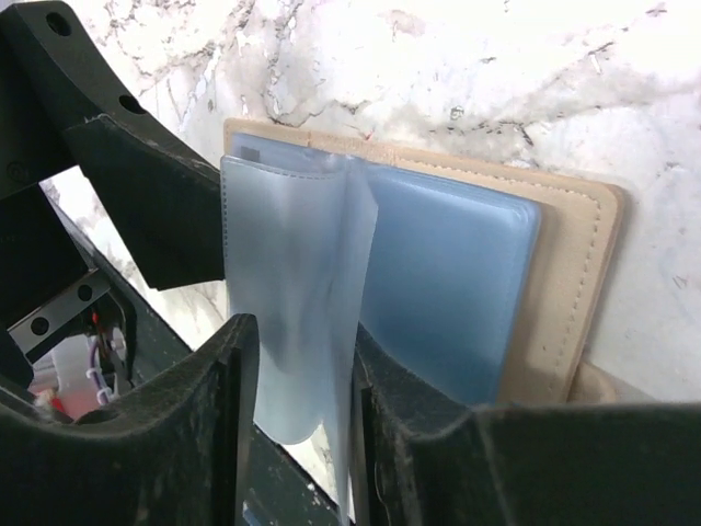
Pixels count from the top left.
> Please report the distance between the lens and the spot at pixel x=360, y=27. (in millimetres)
Somewhere near 146 mm.
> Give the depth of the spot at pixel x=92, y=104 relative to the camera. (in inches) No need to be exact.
That's 5 in.
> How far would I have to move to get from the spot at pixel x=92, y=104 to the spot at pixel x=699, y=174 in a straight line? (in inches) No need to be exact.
Straight line: 6 in.
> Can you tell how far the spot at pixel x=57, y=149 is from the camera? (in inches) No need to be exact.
6 in.
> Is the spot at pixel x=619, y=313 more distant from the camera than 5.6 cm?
yes
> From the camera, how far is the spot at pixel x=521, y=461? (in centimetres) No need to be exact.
4 cm from the camera.
